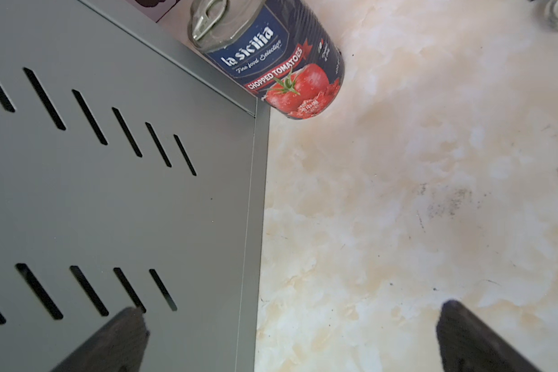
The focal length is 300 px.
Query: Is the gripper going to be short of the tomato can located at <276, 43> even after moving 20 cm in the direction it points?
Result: no
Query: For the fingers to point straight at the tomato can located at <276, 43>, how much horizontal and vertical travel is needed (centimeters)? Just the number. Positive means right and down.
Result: (-0.6, -5.5)
